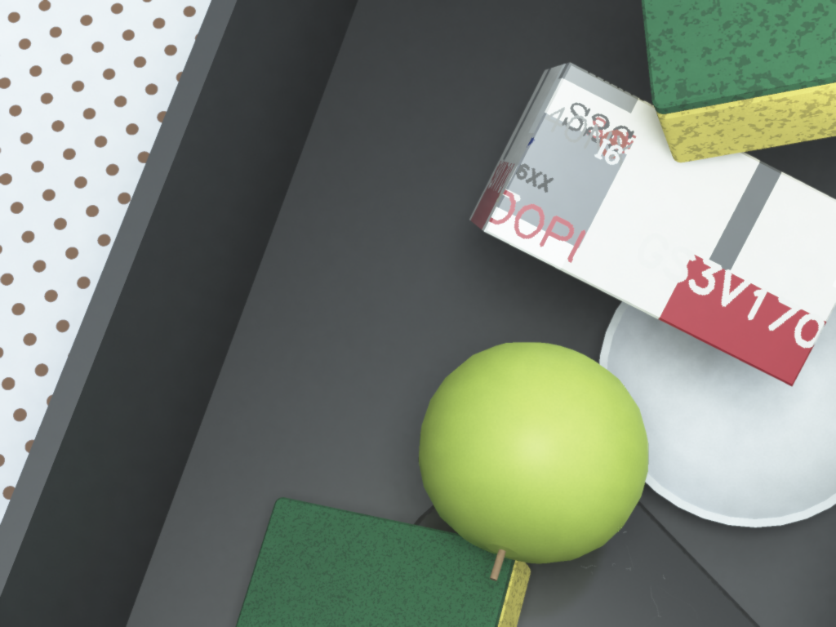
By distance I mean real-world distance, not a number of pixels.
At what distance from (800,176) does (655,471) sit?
0.15 metres

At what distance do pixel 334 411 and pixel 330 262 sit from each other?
0.206 ft

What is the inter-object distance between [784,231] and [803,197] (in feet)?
0.04

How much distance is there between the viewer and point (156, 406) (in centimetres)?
55.7

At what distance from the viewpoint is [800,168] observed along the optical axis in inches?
26.29

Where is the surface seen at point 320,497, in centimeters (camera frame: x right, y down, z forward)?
(-3.8, 7.1, 62.6)

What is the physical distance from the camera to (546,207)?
54.4 cm

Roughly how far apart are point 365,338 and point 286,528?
92 millimetres

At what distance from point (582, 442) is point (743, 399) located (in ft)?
0.47

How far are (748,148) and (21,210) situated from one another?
305 mm

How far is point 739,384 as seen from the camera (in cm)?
63.5

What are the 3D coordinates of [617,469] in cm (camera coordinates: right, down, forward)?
(6.4, 5.0, 52.0)

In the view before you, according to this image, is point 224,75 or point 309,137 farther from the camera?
point 309,137

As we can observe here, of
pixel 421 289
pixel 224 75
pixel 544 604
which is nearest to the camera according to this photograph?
pixel 224 75

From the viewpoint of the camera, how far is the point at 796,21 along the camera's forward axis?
0.50 m

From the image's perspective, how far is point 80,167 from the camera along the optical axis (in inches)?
26.51

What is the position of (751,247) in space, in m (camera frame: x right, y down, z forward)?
(0.113, -0.022, 0.548)

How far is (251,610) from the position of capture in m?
0.58

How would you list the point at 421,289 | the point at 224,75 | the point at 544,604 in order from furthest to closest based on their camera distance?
the point at 421,289 > the point at 544,604 > the point at 224,75

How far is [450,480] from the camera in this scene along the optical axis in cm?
52.4

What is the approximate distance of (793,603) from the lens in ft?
2.01

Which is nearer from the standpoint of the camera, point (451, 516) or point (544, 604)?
point (451, 516)

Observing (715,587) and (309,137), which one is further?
(309,137)
